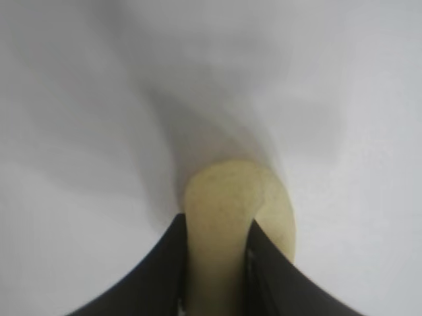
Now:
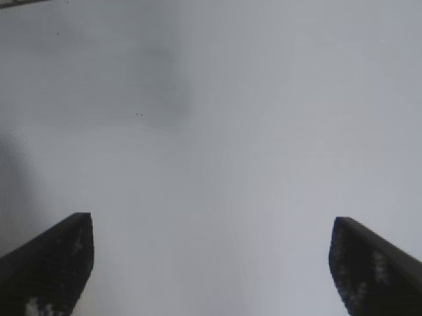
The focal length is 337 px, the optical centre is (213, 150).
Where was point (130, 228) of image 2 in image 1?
out of view
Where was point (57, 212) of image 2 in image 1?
out of view
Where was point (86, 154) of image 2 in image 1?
out of view
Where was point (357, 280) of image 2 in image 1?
on the gripper
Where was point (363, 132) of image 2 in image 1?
out of view
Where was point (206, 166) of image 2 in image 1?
out of view
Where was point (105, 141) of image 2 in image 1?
out of view
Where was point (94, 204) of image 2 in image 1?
out of view
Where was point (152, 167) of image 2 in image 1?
out of view
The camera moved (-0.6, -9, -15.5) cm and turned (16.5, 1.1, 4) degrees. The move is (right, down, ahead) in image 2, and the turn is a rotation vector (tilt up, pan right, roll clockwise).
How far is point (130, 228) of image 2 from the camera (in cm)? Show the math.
Match in image 1: out of view, so can't triangulate
Estimated depth ≈ 29.3 cm
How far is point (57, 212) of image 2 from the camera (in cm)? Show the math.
Match in image 1: out of view, so can't triangulate
Estimated depth ≈ 29.1 cm
